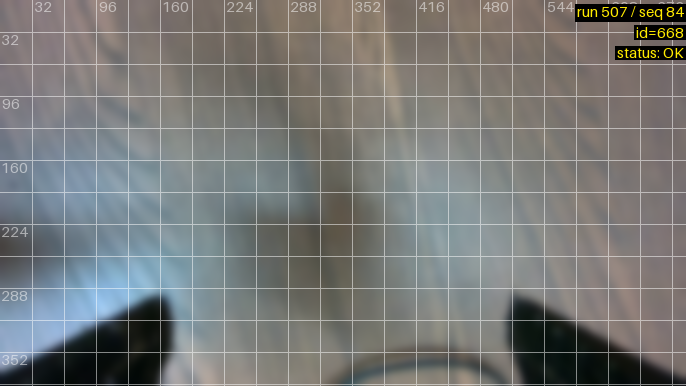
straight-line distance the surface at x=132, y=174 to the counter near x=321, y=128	12 centimetres
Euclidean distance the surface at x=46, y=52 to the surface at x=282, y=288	21 centimetres
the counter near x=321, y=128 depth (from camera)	22 centimetres
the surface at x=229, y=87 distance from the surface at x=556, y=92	22 centimetres
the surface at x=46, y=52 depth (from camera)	21 centimetres
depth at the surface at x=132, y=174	22 centimetres
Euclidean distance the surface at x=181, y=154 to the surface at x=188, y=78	5 centimetres
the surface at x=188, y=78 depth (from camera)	22 centimetres
